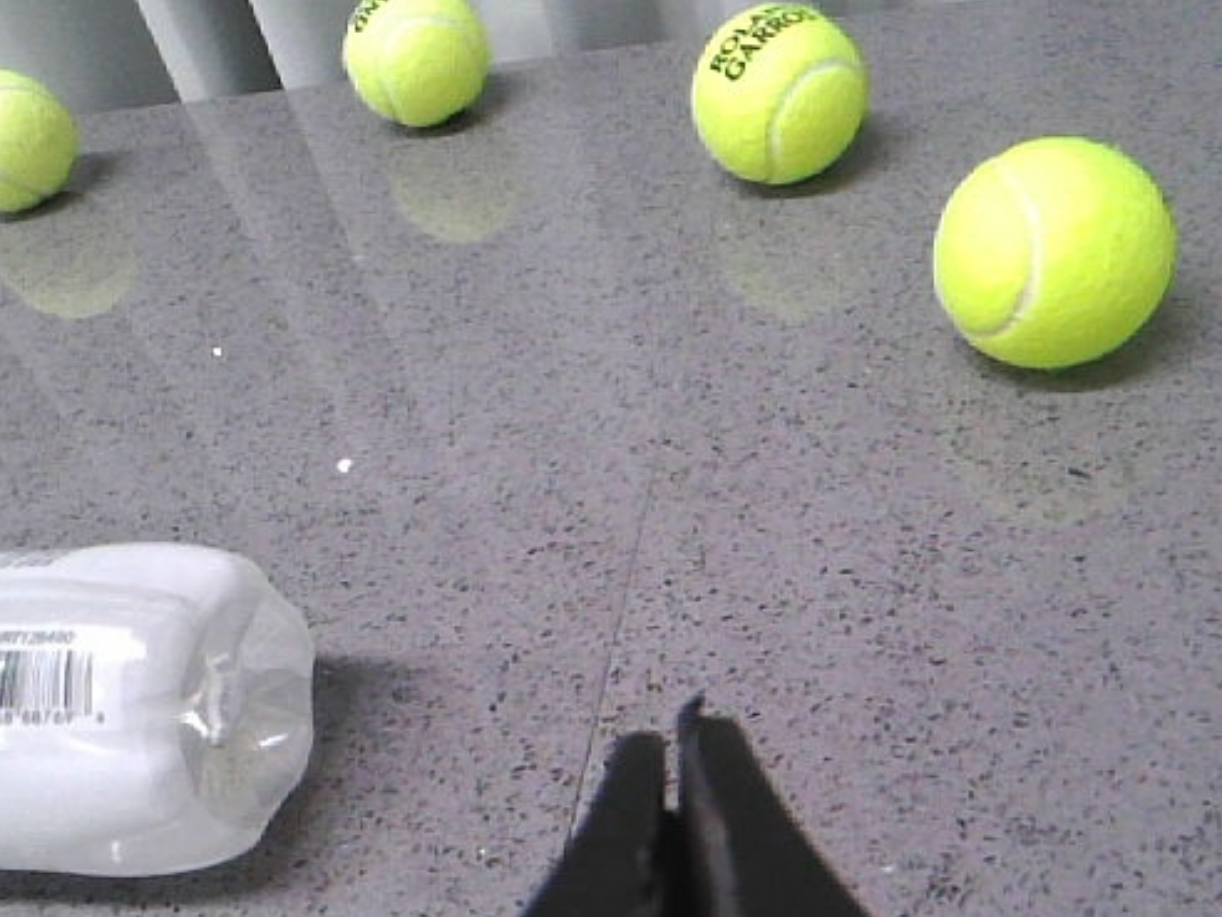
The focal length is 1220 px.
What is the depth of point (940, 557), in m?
0.32
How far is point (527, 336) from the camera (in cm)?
44.3
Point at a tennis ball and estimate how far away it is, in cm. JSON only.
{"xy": [778, 78], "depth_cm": 45.1}
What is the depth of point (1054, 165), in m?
0.34
